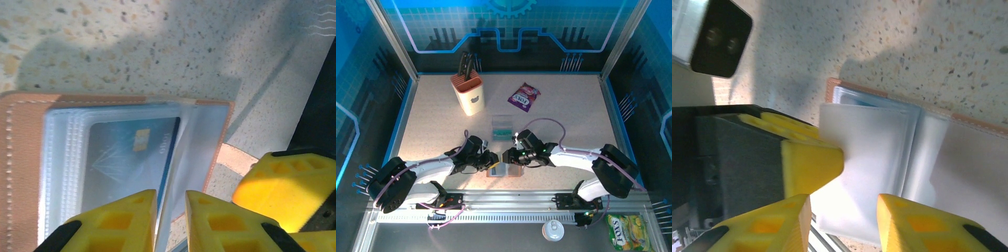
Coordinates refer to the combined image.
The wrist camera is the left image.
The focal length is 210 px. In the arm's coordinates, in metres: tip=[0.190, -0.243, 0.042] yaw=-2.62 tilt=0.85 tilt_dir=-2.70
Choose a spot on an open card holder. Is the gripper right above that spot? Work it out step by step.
Open card holder: at (20, 158)
Where the gripper would land: (137, 176)
Offset right in the picture ≈ -0.041 m
Offset up in the picture ≈ 0.031 m
Picture right, in the arm's axes = (cos(yaw), sin(yaw)) = (cos(-2.62), sin(-2.62)) = (-0.867, -0.498)
Picture up, in the arm's axes = (-sin(yaw), cos(yaw)) = (0.498, -0.867)
Move = offset right × picture right + offset up × picture up = -0.041 × (-0.867, -0.498) + 0.031 × (0.498, -0.867) = (0.051, -0.006) m
New position = tip + move = (0.190, -0.243) + (0.051, -0.006) = (0.241, -0.249) m
Distance to move = √(0.051² + (-0.006)²) = 0.051 m
Lined up (within 0.02 m)? 0.051 ≥ 0.02, so no
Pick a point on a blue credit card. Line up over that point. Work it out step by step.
Blue credit card: at (131, 158)
Where the gripper would land: (137, 176)
Offset right in the picture ≈ -0.002 m
Offset up in the picture ≈ 0.014 m
Picture right, in the arm's axes = (cos(yaw), sin(yaw)) = (cos(-2.62), sin(-2.62)) = (-0.867, -0.498)
Picture up, in the arm's axes = (-sin(yaw), cos(yaw)) = (0.498, -0.867)
Move = offset right × picture right + offset up × picture up = -0.002 × (-0.867, -0.498) + 0.014 × (0.498, -0.867) = (0.009, -0.011) m
New position = tip + move = (0.190, -0.243) + (0.009, -0.011) = (0.199, -0.254) m
Distance to move = √(0.009² + (-0.011)²) = 0.014 m
Lined up before moving (within 0.02 m)? 0.014 < 0.02, so yes
